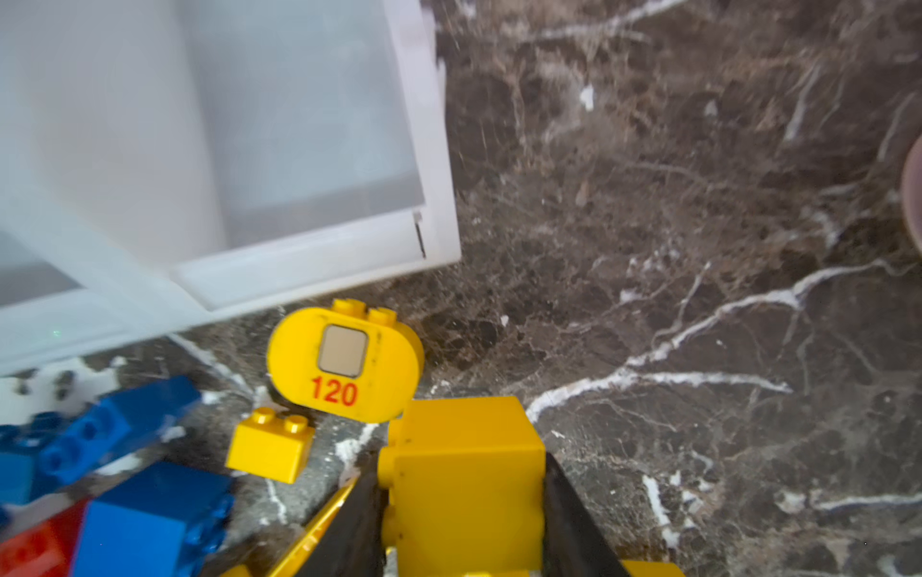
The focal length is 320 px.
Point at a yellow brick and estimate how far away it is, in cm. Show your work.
Pixel: (270, 445)
Opposite edges: (234, 434), (308, 453)
Apparent size = sqrt((308 - 234)**2 + (453 - 434)**2) = 76 px
True size ~ 3.4 cm
Depth = focal length * true size / apparent size = 320 * 3.4 / 76 = 14.3 cm
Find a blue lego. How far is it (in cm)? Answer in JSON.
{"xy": [151, 532], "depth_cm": 13.2}
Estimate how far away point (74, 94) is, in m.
0.10
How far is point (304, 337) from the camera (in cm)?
13.8
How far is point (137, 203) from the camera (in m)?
0.12
